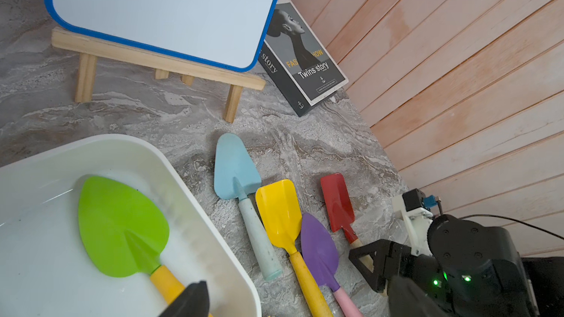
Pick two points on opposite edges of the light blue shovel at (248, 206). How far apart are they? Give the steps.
Actual size ≈ 18.4 cm
Opposite edges: (217, 142), (281, 273)
Size in the image = sqrt((281 - 217)^2 + (273 - 142)^2) = 146 px
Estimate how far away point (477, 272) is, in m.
0.242
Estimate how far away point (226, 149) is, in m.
0.362
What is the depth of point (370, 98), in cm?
67.3
